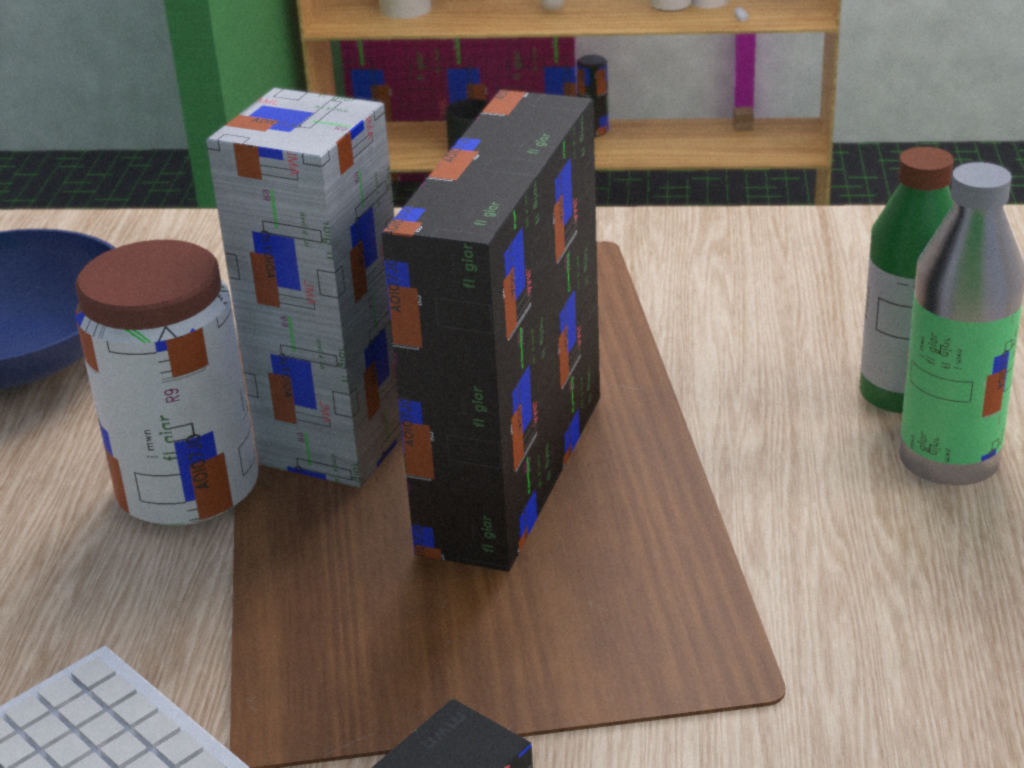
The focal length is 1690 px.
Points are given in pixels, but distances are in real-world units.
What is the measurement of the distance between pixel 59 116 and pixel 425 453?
2.833 meters

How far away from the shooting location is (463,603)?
0.901 m

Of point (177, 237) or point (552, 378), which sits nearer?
point (552, 378)

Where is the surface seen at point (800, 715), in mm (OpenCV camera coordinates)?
(141, 162, 823)

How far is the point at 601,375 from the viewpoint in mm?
1081

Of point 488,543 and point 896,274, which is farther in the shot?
point 896,274

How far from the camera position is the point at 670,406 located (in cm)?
104.7

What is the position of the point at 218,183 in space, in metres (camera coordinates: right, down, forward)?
(-0.158, -0.108, 0.912)

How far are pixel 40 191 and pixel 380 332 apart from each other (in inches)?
102.21

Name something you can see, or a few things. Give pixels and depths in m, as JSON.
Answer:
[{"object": "jar", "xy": [166, 380], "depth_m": 0.910}, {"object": "box", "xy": [311, 279], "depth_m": 0.921}]

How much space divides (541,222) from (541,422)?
11.9 centimetres

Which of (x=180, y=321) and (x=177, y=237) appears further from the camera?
(x=177, y=237)

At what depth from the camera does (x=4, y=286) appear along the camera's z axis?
1.190 meters

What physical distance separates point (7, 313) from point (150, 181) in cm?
229.1

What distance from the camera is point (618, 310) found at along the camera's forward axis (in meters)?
1.147

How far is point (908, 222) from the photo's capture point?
0.973 metres

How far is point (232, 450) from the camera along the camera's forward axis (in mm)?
957

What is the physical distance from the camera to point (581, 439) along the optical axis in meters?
1.022
